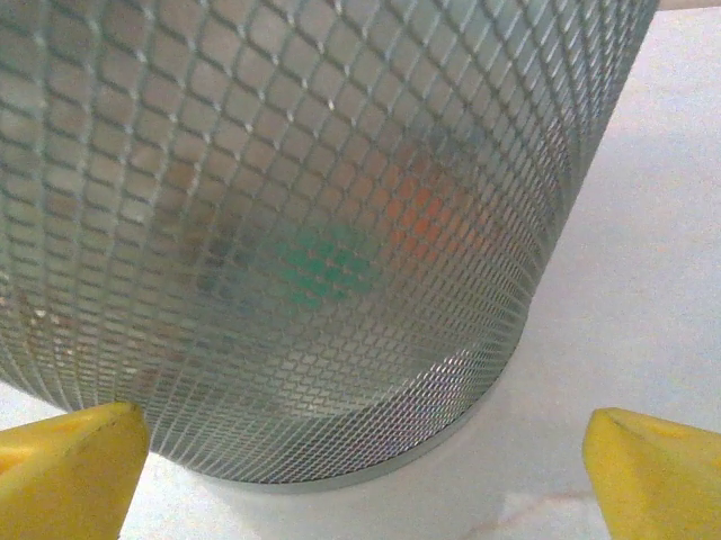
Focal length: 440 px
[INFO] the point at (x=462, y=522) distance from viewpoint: 15.1 cm
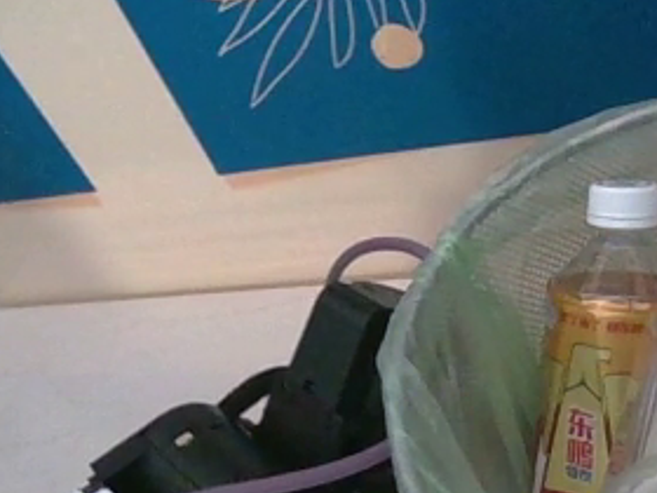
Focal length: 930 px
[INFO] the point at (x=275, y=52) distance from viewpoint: 67.0 cm
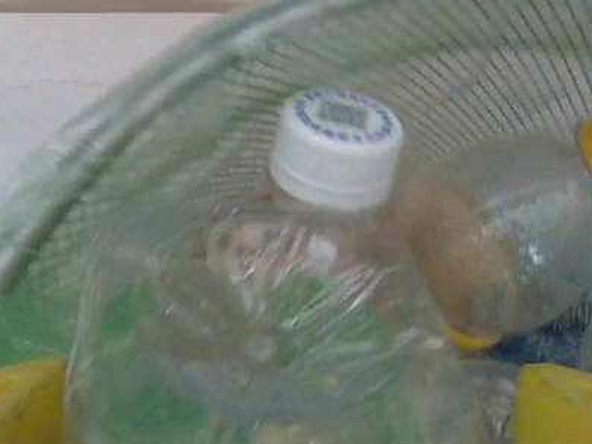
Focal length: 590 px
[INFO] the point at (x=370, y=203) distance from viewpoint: 14.0 cm
